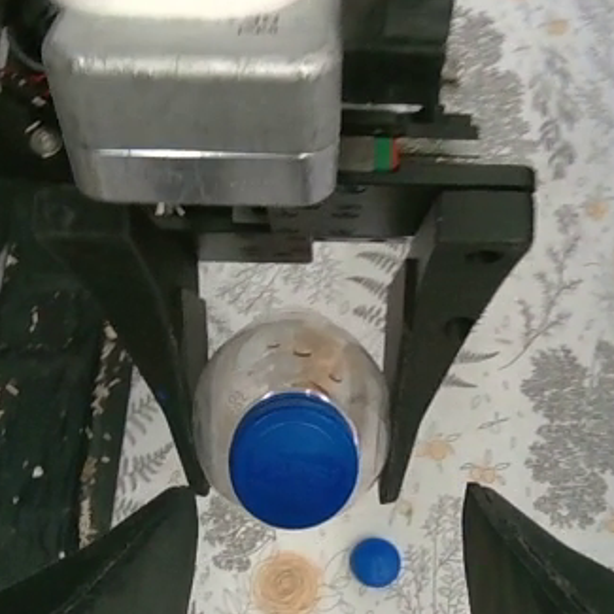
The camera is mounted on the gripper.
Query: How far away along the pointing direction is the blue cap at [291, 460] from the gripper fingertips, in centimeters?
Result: Looks like 1.6 centimeters.
